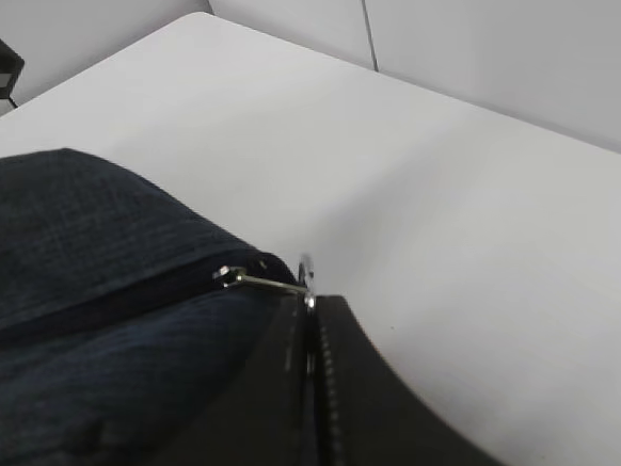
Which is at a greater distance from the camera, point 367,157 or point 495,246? point 367,157
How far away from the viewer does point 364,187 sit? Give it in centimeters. 40.7 cm
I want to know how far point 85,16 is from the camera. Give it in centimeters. 74.6 cm
